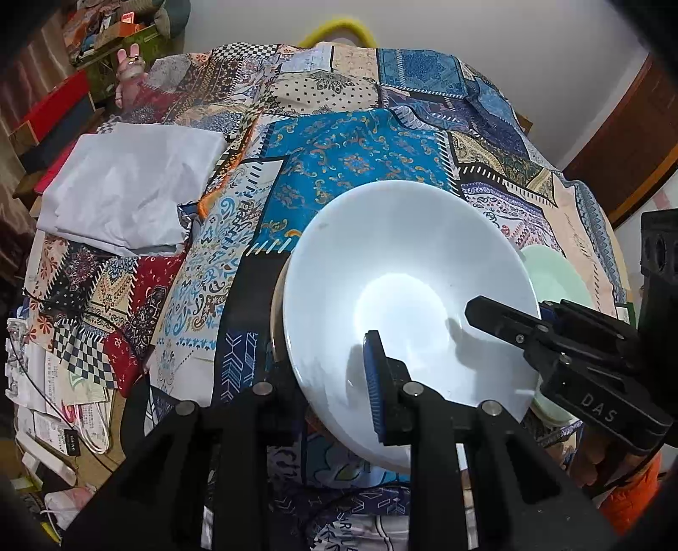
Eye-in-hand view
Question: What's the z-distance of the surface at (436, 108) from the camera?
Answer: about 15.7 in

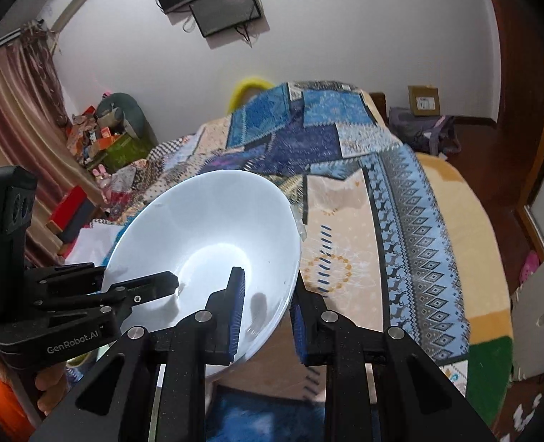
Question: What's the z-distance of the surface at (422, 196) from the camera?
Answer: about 8.9 in

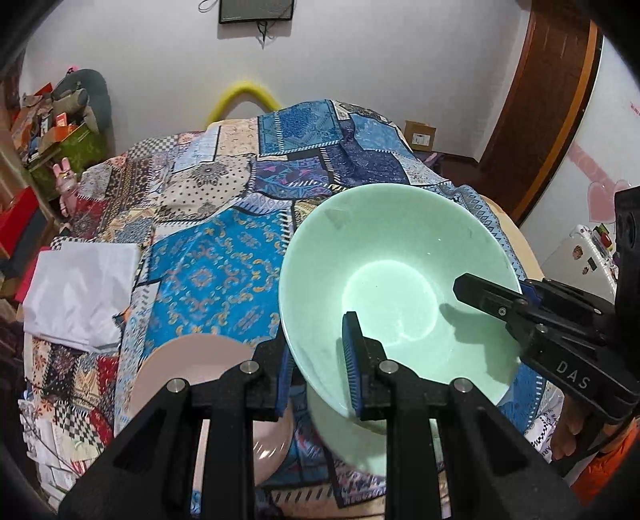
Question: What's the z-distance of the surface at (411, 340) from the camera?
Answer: about 5.7 in

